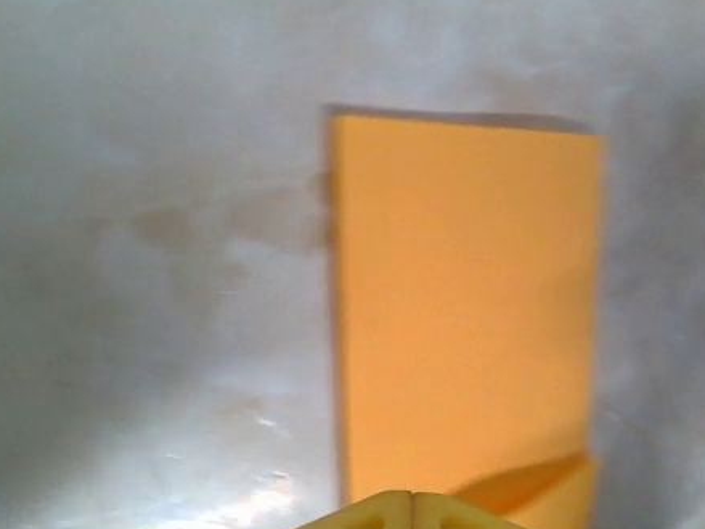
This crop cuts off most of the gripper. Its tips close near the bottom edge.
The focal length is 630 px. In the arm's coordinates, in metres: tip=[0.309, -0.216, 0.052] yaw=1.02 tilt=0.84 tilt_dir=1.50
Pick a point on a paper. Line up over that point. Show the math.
Paper: at (458, 307)
Spot straight below the gripper: (257, 452)
Offset right in the image: about 0.057 m
Offset up in the image: about 0.023 m
Image right, in the arm's axes = (cos(yaw), sin(yaw)) = (cos(1.02), sin(1.02)) = (0.523, 0.852)
Image up, in the arm's axes = (-sin(yaw), cos(yaw)) = (-0.852, 0.523)
Move = offset right * image right + offset up * image up = 0.057 * (0.523, 0.852) + 0.023 * (-0.852, 0.523) = (0.010, 0.061) m
New position = tip + move = (0.309, -0.216) + (0.010, 0.061) = (0.319, -0.155) m
Distance to move = sqrt(0.010^2 + 0.061^2) = 0.062 m
Lined up already (within 0.02 m)? 0.062 >= 0.02, so no
